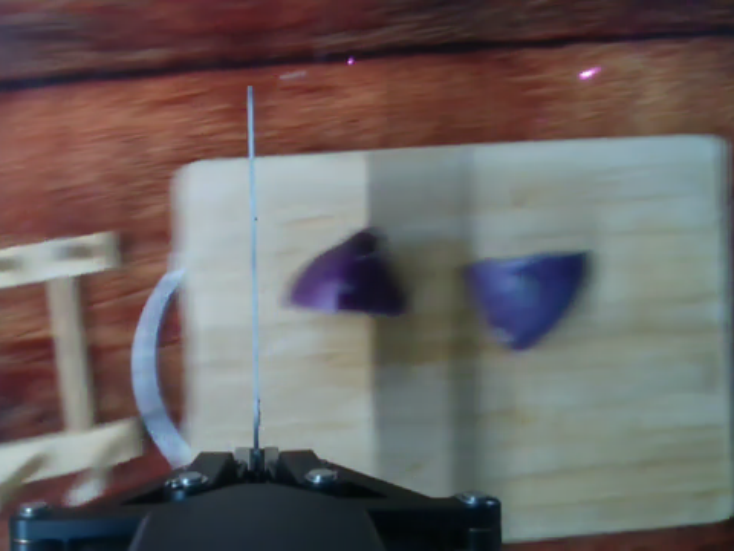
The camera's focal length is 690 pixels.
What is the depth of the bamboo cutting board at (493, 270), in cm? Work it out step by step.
Actual size ≈ 21.4 cm
Edge pixels: (489, 145), (501, 499)
Apparent size = sqrt((501 - 489)^2 + (499 - 145)^2) = 354 px
Depth = focal length * actual size / apparent size = 690 * 21.4 / 354 = 41.7 cm
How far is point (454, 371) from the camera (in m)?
0.417
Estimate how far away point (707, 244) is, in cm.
42.9
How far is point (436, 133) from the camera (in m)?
0.437
